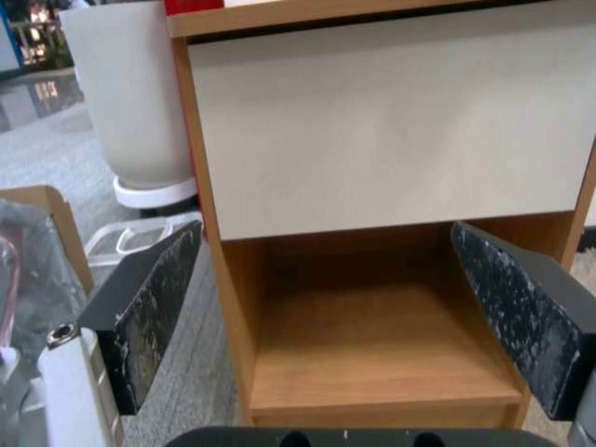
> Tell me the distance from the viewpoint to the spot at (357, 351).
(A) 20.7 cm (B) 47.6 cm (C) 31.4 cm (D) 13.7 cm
(B) 47.6 cm
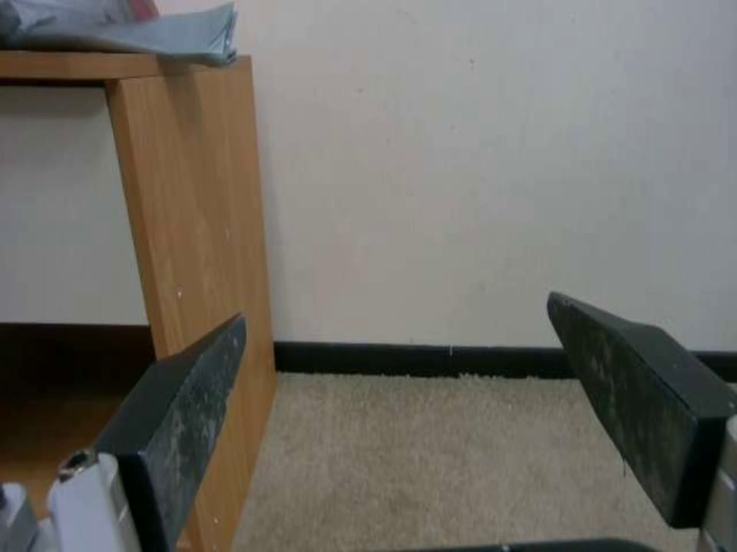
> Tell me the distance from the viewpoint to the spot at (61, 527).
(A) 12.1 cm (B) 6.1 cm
(B) 6.1 cm
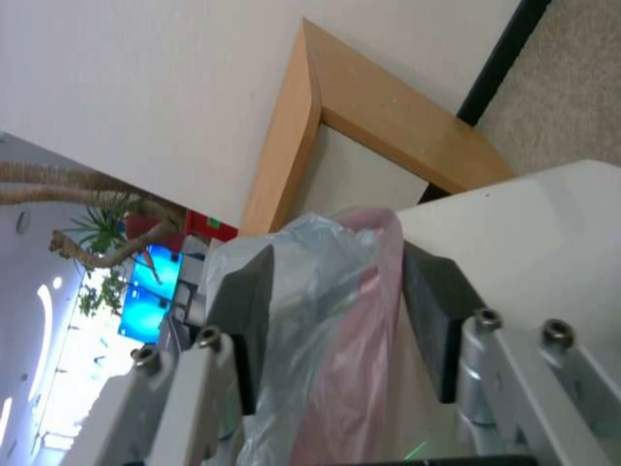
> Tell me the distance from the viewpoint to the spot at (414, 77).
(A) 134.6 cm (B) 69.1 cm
(B) 69.1 cm
